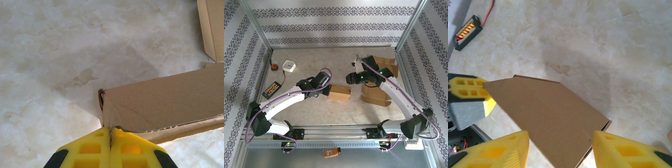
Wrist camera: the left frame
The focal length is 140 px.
Q: Estimate the distance from the camera to the spot at x=66, y=65.
A: 26.0 cm
Q: quick check: the spot at x=73, y=153 or the spot at x=65, y=19 closer to cam?
A: the spot at x=73, y=153
Q: what depth is the spot at x=120, y=127 at
A: 7.3 cm
Q: distance camera the spot at x=50, y=105
A: 24.5 cm
Q: What depth does the camera see the spot at x=43, y=20 at?
A: 26.7 cm
Q: How much is the distance from the spot at x=50, y=105 to the spot at x=65, y=19?
A: 17.2 cm
